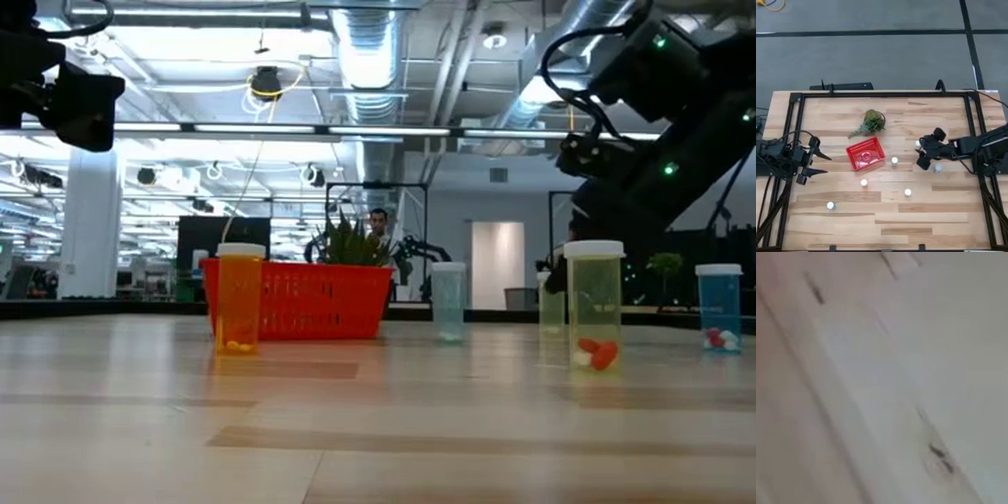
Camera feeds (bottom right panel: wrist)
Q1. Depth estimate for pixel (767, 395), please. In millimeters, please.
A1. 189

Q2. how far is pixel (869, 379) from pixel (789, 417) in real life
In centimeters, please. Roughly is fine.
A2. 3

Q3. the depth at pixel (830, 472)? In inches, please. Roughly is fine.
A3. 7

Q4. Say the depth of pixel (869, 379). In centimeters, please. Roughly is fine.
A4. 19

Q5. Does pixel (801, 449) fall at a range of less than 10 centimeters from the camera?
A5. no

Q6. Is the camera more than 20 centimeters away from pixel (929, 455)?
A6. no

